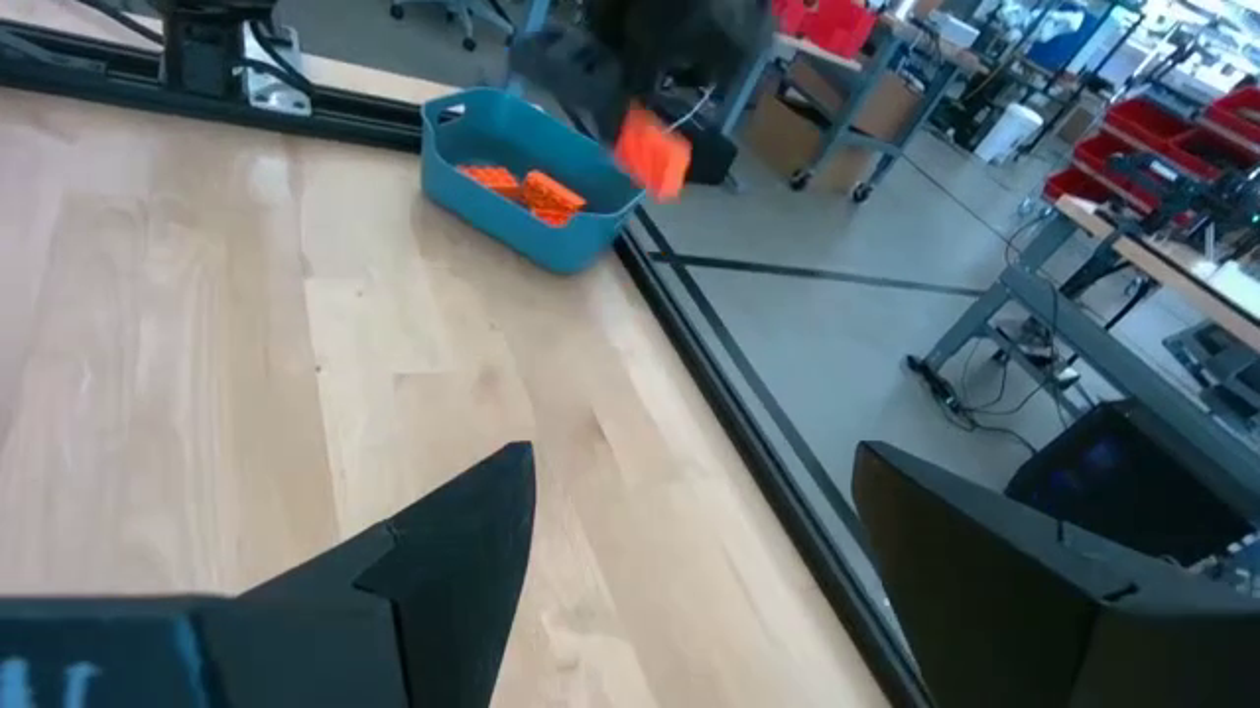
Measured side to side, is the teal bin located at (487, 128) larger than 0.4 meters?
no
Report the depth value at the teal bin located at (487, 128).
about 64.9 centimeters
